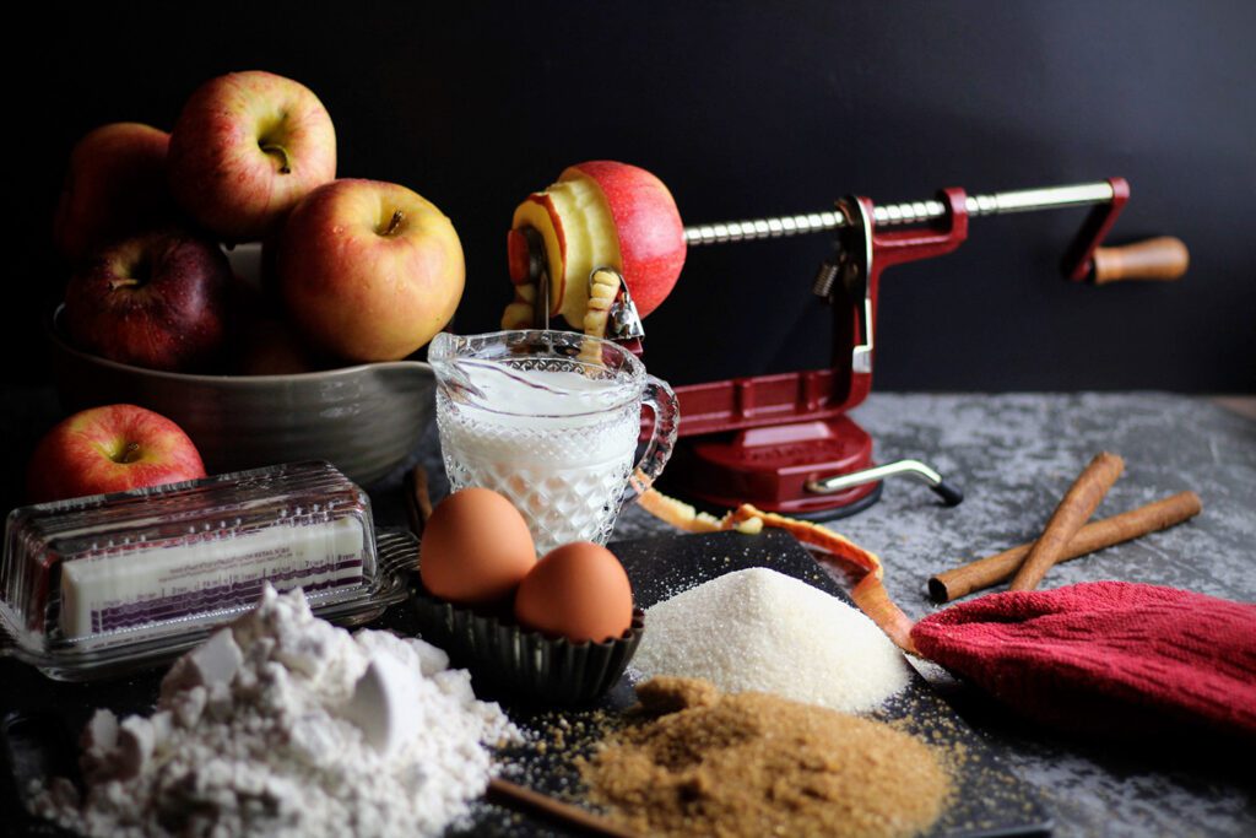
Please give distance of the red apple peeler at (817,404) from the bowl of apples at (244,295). 11.0 inches
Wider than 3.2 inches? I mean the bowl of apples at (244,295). yes
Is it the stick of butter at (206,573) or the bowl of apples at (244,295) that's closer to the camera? the stick of butter
